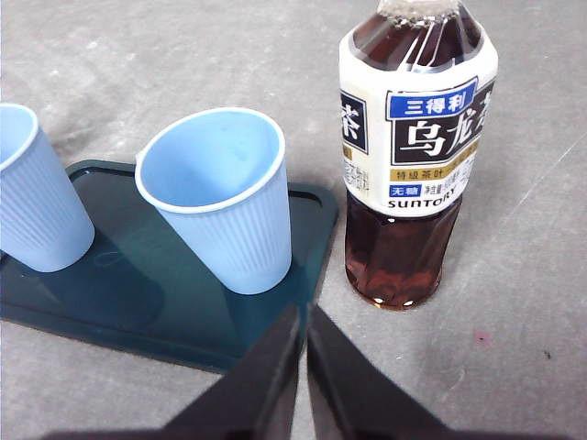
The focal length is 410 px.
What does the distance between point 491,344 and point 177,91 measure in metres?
0.41

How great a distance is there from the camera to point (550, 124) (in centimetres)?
37.4

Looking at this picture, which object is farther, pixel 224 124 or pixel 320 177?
pixel 320 177

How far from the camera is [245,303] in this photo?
292mm

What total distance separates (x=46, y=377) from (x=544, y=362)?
31.9cm

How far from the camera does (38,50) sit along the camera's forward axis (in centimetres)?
58.4

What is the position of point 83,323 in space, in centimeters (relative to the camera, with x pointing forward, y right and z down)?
(29.5, -15.5, 7.4)

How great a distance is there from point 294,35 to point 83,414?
1.533ft

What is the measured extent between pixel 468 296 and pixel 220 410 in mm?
246

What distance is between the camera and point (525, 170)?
1.125ft

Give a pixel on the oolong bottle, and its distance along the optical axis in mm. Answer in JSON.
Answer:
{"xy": [414, 156], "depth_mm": 171}

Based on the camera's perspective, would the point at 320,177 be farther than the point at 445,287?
Yes

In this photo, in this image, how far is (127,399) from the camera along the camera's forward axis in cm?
26.3

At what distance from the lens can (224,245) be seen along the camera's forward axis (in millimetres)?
236

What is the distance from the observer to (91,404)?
26.3 cm

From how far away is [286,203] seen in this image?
254 mm

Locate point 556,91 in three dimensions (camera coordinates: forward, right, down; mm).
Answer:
(402, 247, -124)

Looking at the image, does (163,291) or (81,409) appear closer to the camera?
(81,409)
